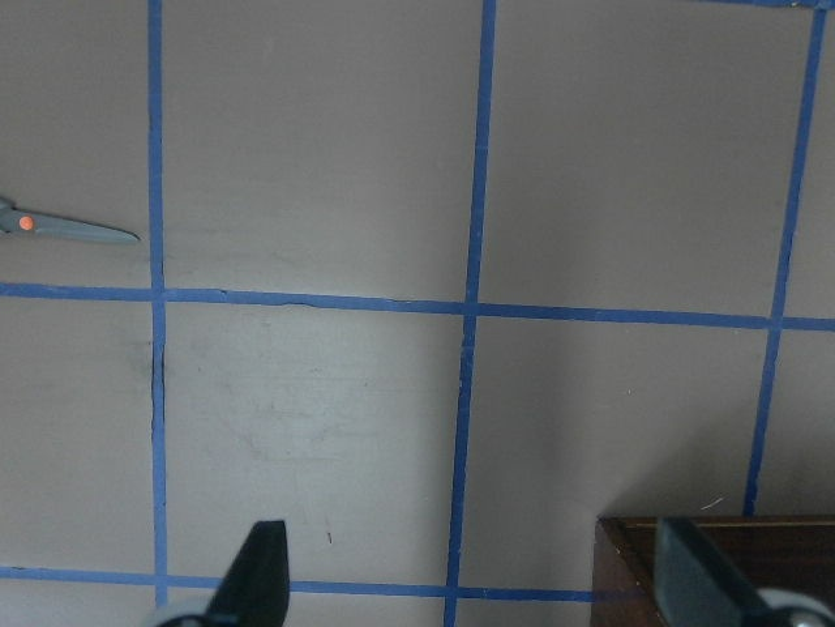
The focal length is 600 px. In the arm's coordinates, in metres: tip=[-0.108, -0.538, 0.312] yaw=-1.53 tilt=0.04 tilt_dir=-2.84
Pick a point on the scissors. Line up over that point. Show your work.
Scissors: at (16, 221)
Spot straight below the gripper: (433, 332)
Error right in the image ≈ -0.313 m
Error up in the image ≈ 0.089 m
Image right, in the arm's axes = (cos(yaw), sin(yaw)) = (cos(-1.53), sin(-1.53)) = (0.041, -0.999)
Image up, in the arm's axes = (-sin(yaw), cos(yaw)) = (0.999, 0.041)
Move = error right · image right + error up · image up = -0.313 · (0.041, -0.999) + 0.089 · (0.999, 0.041) = (0.076, 0.316) m
Goal = tip + move = (-0.108, -0.538) + (0.076, 0.316) = (-0.032, -0.222) m
Length of the move = √(0.076² + 0.316²) = 0.325 m
Lined up already (within 0.02 m)? 0.325 ≥ 0.02, so no
